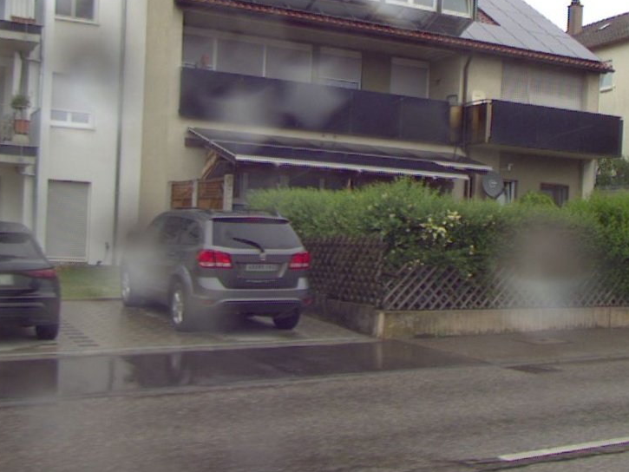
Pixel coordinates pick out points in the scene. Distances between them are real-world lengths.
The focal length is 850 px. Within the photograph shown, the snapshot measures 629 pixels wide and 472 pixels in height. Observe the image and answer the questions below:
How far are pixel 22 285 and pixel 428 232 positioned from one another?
5.77 metres

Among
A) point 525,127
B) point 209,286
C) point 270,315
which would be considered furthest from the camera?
point 525,127

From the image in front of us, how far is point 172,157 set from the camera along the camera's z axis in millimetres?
21993

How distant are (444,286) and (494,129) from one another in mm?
13325

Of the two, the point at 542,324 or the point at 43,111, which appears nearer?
the point at 542,324

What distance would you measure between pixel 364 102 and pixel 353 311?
41.4 feet

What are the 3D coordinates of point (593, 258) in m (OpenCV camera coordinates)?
(4.67, 0.36, 14.49)

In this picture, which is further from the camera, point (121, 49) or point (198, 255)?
point (121, 49)

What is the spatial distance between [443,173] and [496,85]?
3391mm

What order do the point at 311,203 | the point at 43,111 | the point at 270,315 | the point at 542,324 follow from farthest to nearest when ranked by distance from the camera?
1. the point at 43,111
2. the point at 311,203
3. the point at 542,324
4. the point at 270,315

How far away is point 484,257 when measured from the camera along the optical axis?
42.9 feet

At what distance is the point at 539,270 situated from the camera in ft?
45.5

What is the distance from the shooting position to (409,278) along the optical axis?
41.2ft

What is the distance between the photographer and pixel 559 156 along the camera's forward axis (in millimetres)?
28008

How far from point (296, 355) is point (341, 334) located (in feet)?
2.26

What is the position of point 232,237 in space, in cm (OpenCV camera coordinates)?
(-110, 2, 1141)

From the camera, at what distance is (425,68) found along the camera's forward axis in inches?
1076

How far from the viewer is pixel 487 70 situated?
26420mm

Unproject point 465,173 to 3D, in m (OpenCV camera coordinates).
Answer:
(4.36, -1.72, 24.96)

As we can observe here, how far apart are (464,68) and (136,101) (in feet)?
32.3

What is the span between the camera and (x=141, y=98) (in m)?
23.9

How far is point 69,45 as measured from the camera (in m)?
23.2

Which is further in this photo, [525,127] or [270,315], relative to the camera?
[525,127]
